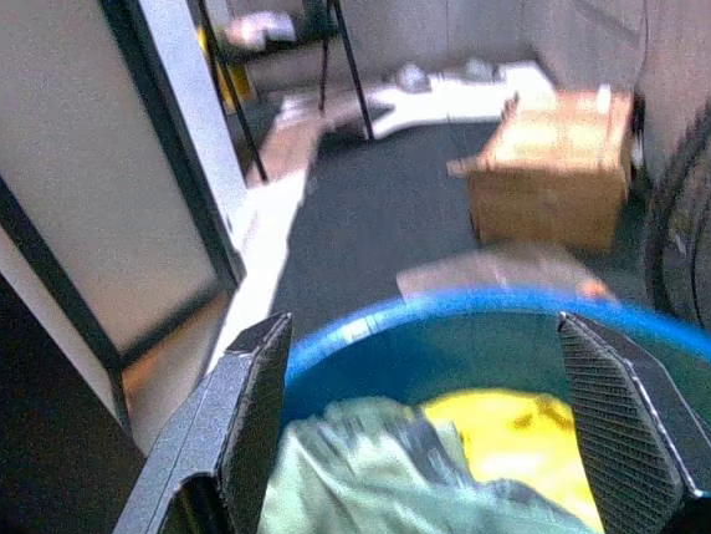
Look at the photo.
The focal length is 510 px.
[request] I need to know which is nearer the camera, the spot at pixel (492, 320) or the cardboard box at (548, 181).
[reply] spot at pixel (492, 320)
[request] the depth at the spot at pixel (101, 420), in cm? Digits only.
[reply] 34.2
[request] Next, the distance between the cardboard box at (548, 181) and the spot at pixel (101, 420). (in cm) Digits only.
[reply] 88.4
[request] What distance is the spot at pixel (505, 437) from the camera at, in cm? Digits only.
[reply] 27.9
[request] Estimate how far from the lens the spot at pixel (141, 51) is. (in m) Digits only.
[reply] 0.867
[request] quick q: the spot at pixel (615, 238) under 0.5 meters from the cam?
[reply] no
